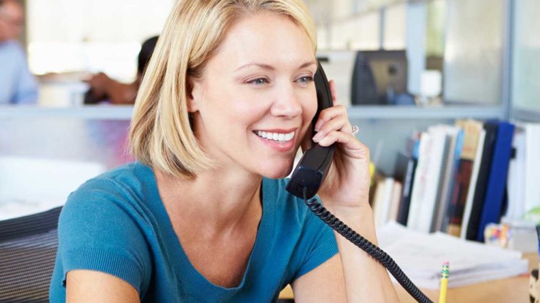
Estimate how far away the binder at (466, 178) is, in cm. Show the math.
Endpoints: (469, 119), (461, 238)
Real span ≈ 30.3 cm
Span in the image = √((469 − 461)² + (238 − 119)²) = 119 px
Focal length ≈ 850 px
Distance from the camera = focal length × real span ÷ span in the image = 850 × 30.3 ÷ 119 = 216.4 cm
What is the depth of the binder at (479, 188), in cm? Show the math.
Endpoints: (491, 120), (469, 240)
Real span ≈ 30.5 cm
Span in the image = √((491 − 469)² + (240 − 120)²) = 122 px
Distance from the camera = focal length × real span ÷ span in the image = 850 × 30.5 ÷ 122 = 212.5 cm
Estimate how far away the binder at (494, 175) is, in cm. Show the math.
Endpoints: (505, 122), (482, 241)
Real span ≈ 30.2 cm
Span in the image = √((505 − 482)² + (241 − 122)²) = 121 px
Distance from the camera = focal length × real span ÷ span in the image = 850 × 30.2 ÷ 121 = 212.1 cm
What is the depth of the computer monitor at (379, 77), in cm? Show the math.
Endpoints: (351, 77), (407, 77)
Real span ≈ 17.7 cm
Span in the image = 407 − 351 = 56 px
Distance from the camera = focal length × real span ÷ span in the image = 850 × 17.7 ÷ 56 = 268.7 cm
